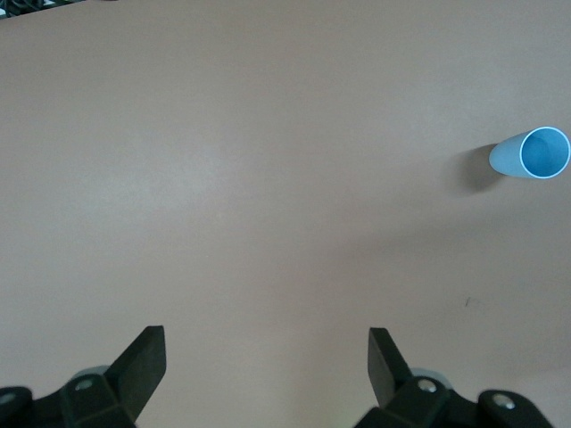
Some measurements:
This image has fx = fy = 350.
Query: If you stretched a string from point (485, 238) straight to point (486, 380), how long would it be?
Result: approx. 11.0 inches
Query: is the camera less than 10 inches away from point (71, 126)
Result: no
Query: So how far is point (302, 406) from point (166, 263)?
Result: approx. 15.1 inches
